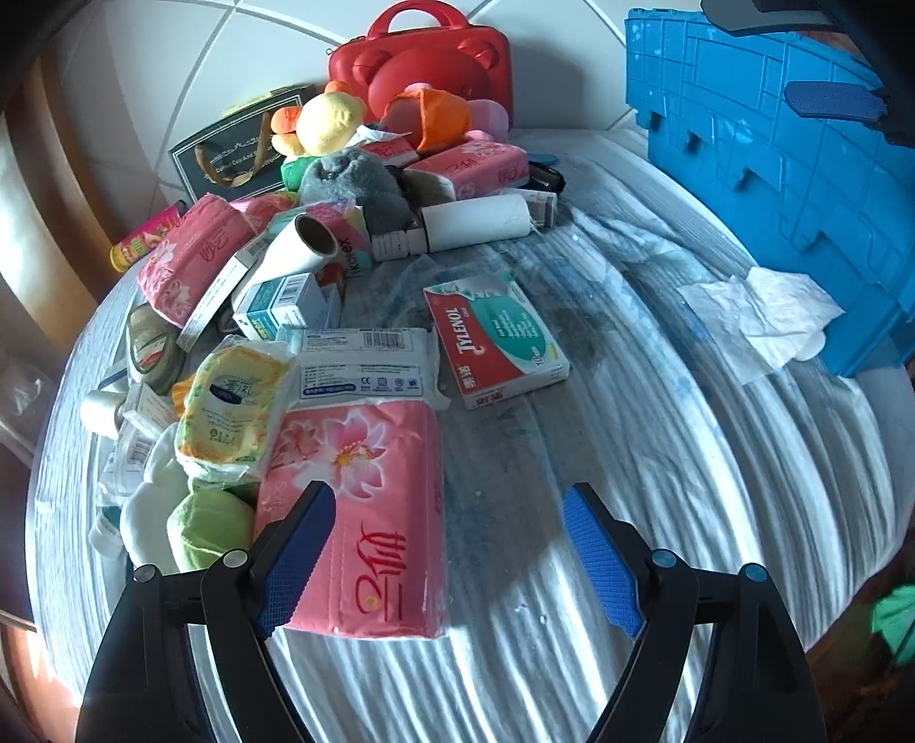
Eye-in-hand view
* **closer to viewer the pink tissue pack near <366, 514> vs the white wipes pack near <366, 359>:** pink tissue pack
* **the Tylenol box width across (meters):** 0.070
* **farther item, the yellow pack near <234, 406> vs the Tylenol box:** Tylenol box
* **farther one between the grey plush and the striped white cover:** grey plush
